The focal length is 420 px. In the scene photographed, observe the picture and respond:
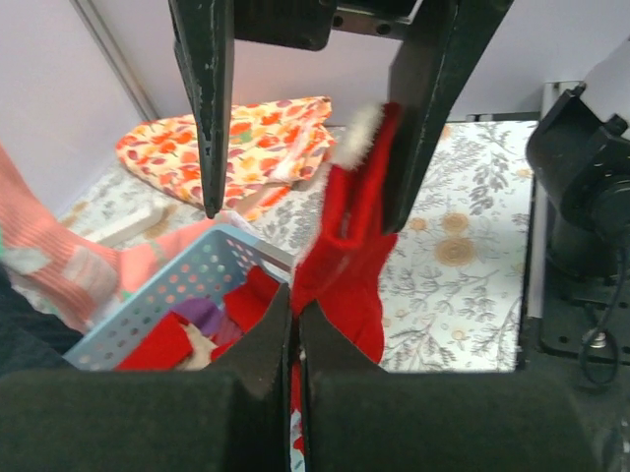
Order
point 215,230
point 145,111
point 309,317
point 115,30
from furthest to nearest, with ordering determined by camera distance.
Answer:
point 145,111, point 115,30, point 215,230, point 309,317

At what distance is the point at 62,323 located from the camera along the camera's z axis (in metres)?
0.34

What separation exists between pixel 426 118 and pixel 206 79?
67 millimetres

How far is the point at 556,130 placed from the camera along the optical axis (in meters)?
0.30

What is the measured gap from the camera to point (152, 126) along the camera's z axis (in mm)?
785

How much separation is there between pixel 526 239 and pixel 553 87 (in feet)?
0.94

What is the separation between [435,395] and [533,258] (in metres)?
0.41

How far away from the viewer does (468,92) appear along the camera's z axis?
632 mm

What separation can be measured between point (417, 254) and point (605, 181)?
0.19 m

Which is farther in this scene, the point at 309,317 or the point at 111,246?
the point at 111,246

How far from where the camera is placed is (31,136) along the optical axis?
692 mm

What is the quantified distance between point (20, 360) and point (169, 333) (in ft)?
0.41

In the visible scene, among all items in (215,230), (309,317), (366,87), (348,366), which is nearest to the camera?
(348,366)

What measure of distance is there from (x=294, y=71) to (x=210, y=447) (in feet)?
2.41

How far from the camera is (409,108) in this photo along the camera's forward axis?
0.14 m

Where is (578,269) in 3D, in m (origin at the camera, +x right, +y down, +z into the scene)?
(0.218, 0.028, 0.353)

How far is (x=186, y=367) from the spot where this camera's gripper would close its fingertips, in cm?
26.6

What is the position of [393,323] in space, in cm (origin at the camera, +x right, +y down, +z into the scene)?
(7.2, 8.0, 39.1)

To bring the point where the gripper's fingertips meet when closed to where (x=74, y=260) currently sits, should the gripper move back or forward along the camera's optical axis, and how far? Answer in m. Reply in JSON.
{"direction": "forward", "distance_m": 0.193}

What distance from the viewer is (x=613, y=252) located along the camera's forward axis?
0.32 meters

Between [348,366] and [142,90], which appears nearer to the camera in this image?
[348,366]

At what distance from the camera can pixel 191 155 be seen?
0.68 metres

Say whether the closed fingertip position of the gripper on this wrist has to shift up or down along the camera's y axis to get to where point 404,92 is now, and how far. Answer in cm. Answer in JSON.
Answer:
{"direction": "up", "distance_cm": 7.1}

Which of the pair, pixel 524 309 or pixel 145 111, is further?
pixel 145 111

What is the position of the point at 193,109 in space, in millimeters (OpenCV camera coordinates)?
(-37, -38, 128)

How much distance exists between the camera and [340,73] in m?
0.68

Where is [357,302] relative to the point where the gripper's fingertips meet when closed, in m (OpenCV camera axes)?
(0.021, 0.003, 0.002)
